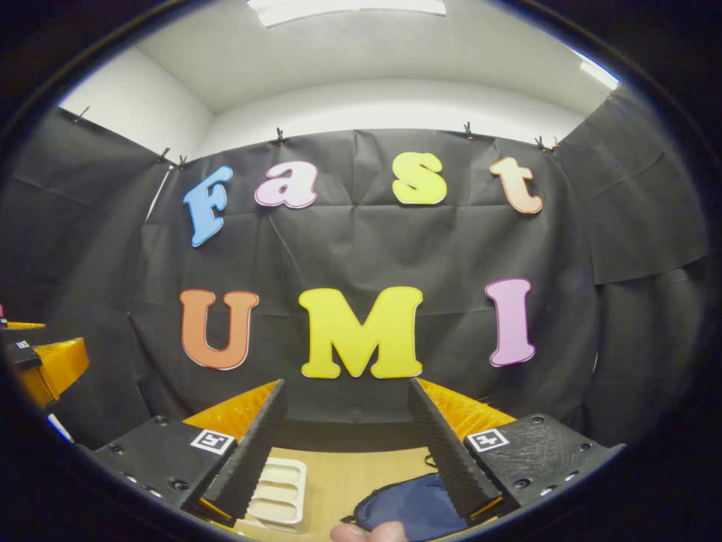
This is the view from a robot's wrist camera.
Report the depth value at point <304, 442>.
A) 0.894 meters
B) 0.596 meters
B
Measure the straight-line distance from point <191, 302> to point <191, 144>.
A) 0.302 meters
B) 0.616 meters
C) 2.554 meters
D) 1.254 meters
D
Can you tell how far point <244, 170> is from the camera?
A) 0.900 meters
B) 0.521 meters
A
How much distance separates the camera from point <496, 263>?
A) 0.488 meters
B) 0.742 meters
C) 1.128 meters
B
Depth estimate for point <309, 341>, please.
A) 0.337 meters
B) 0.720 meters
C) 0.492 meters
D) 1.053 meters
B
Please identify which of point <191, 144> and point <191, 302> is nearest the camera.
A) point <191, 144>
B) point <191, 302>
B
